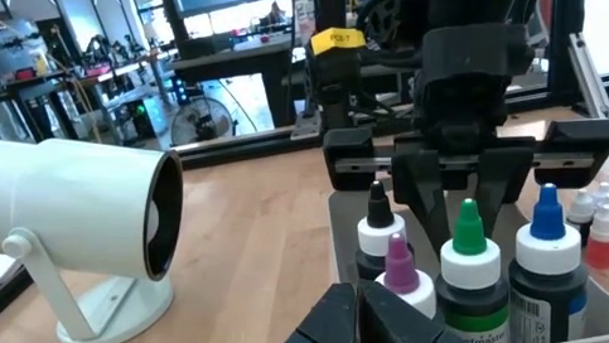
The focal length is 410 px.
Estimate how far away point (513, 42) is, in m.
0.227
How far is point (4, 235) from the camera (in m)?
0.287
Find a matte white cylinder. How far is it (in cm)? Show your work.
Location: (76, 191)
Endpoints: (50, 259), (65, 140)
Size in the image = √((65 - 50)² + (259 - 140)²) = 120 px
True size ≈ 9.1 cm
Depth = focal length × true size / size in the image = 410 × 9.1 / 120 = 31.1 cm
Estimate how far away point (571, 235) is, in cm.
18.8
